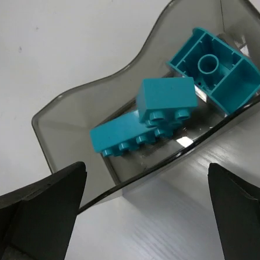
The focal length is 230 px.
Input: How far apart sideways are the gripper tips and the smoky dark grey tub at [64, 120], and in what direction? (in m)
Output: 0.068 meters left.
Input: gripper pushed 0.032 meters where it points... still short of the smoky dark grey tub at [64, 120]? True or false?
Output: True.
